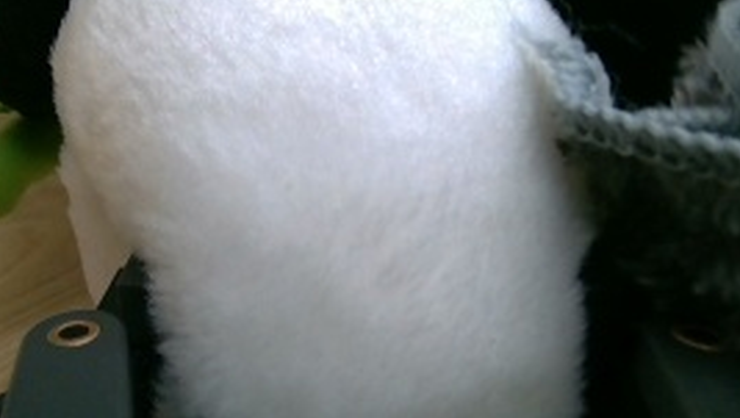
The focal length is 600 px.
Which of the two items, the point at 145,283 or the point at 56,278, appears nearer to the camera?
the point at 145,283

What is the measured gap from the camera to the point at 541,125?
0.272ft

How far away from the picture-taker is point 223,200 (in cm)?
7.6

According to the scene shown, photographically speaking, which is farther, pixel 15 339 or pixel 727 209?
pixel 15 339

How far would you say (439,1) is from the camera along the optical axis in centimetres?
8.3

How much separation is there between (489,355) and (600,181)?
0.028m

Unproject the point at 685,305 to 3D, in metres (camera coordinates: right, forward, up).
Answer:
(0.038, 0.080, -0.012)

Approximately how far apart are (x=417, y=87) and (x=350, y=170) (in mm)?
14

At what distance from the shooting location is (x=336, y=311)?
0.249 ft

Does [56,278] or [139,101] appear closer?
[139,101]

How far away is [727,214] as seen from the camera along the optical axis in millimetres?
72

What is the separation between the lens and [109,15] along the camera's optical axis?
0.079 meters

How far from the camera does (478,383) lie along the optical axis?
0.251 ft

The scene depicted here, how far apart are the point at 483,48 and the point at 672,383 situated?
46 mm

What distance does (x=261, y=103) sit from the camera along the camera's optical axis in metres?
0.077

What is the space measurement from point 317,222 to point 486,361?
0.089 feet

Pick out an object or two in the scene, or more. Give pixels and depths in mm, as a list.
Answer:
- grey cloth (727, 170): 68 mm

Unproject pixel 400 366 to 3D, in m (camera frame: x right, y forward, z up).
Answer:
(0.003, 0.075, -0.020)
